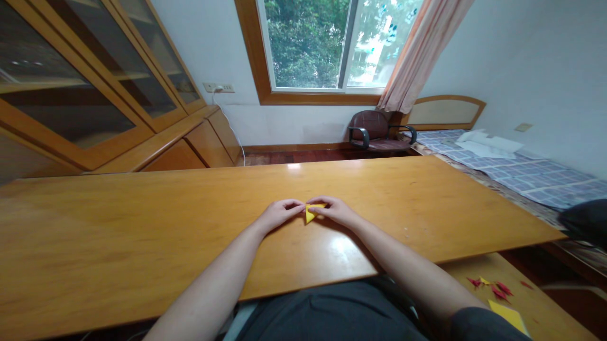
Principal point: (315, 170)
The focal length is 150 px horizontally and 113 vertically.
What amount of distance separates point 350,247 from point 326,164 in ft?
1.345

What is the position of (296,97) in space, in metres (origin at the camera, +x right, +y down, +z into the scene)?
(-0.193, -0.977, 1.487)

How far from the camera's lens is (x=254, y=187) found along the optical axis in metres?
0.519

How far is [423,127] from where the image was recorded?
177.4 cm

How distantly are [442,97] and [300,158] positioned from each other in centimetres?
175.1

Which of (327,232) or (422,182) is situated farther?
(422,182)

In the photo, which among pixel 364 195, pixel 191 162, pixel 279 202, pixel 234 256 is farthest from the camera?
pixel 191 162

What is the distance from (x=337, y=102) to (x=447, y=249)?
5.709ft

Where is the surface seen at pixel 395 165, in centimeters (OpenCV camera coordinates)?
(35.4, -2.8, 65.5)

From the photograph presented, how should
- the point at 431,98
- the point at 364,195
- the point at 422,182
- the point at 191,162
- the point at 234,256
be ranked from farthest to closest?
the point at 431,98
the point at 191,162
the point at 422,182
the point at 364,195
the point at 234,256

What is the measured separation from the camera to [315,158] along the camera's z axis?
6.250ft

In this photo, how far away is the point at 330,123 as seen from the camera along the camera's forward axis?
1.807m

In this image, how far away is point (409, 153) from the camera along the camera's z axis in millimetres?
1548

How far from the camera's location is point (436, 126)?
177.6 cm

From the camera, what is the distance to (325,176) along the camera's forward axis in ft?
1.920

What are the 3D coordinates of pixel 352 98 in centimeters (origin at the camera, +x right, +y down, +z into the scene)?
(38.4, -100.9, 156.7)

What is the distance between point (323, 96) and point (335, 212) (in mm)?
1619

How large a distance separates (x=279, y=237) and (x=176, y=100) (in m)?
1.363

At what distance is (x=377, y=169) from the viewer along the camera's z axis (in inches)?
24.57

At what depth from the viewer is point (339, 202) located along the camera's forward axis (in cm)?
38.4

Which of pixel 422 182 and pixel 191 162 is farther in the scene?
pixel 191 162

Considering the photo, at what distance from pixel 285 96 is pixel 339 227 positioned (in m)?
1.635

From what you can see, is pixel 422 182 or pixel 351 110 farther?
pixel 351 110
